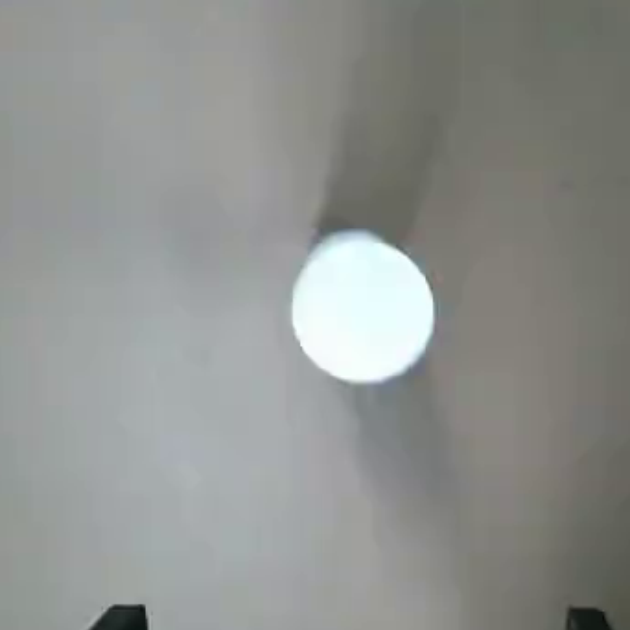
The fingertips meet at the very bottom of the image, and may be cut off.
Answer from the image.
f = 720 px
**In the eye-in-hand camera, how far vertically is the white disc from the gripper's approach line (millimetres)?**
64 mm up relative to the gripper axis.

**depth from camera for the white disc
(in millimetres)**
It's roughly 302 mm from the lens.

